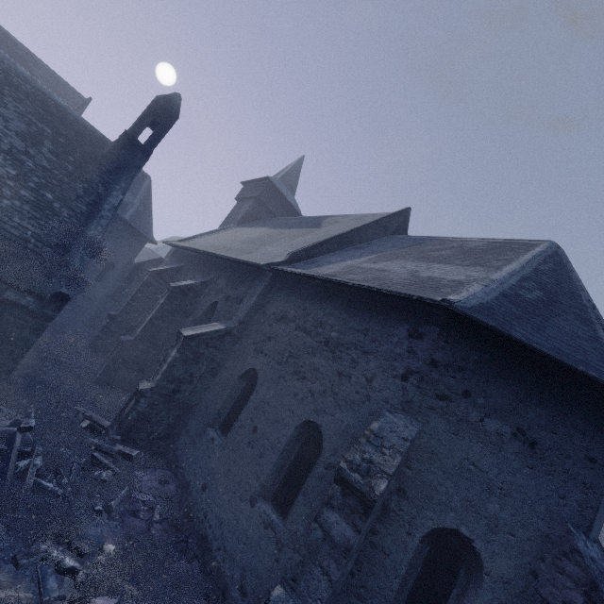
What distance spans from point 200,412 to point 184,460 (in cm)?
131

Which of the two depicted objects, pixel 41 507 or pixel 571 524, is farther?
pixel 41 507

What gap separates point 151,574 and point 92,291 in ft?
74.9

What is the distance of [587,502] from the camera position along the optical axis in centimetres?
484

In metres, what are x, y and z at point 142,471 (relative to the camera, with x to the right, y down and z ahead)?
(-4.39, 4.68, 8.34)

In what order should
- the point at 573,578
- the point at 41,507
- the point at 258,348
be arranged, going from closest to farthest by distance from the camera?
the point at 573,578
the point at 41,507
the point at 258,348

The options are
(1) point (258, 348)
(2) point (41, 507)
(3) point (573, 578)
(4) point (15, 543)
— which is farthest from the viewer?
(1) point (258, 348)

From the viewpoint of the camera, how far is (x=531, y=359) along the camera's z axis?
216 inches

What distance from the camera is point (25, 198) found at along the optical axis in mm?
9516

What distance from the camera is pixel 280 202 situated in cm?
2391

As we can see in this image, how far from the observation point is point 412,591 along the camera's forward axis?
486 cm

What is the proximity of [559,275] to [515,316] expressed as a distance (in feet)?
9.26

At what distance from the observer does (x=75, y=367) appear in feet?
41.9

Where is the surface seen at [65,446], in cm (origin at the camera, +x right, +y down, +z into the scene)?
(-586, 359, 749)

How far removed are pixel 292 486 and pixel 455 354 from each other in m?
4.24

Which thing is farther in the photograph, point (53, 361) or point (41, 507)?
point (53, 361)

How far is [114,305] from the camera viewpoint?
1953 centimetres

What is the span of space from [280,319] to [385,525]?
18.4 ft

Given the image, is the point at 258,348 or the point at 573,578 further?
the point at 258,348

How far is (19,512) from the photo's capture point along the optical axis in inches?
207

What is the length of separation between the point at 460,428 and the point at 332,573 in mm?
3033

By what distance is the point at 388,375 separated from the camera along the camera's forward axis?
5.97 m

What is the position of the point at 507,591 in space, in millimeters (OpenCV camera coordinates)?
(3165, 4460, 4656)
